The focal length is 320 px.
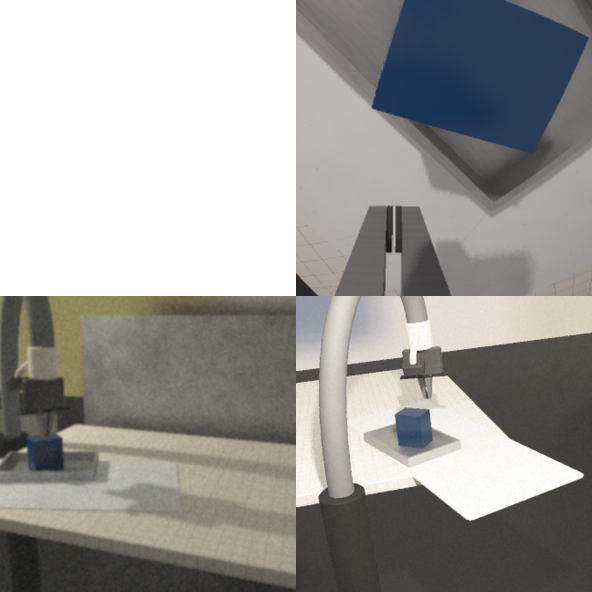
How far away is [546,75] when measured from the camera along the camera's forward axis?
0.11m

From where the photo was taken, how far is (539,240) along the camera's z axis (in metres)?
0.30

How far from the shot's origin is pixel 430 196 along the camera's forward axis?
0.25 meters

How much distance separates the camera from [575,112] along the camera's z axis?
0.22 meters

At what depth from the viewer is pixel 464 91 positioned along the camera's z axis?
4.50 inches
